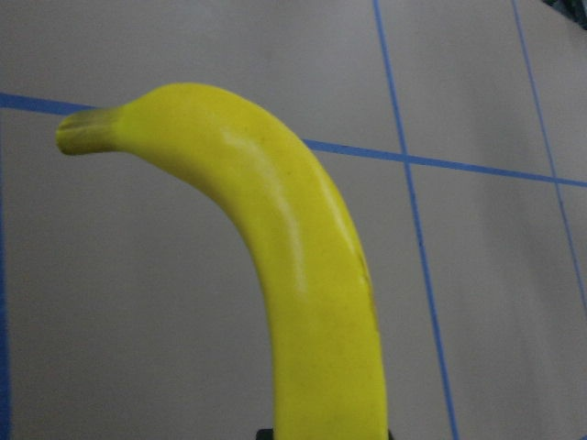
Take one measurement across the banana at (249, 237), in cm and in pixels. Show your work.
True span ≈ 14.4 cm
Edge pixels: (144, 95), (385, 419)
Span in pixels = √((385 − 144)² + (419 − 95)²) = 404 px
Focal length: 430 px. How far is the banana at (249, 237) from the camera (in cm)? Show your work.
Distance = focal length × true span ÷ span in pixels = 430 × 14.4 ÷ 404 = 15.3 cm
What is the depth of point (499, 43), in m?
0.715
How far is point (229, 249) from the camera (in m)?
0.347
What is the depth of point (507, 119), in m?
0.675
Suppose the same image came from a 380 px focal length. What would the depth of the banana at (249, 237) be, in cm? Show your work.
Distance = focal length × true span ÷ span in pixels = 380 × 14.4 ÷ 404 = 13.5 cm
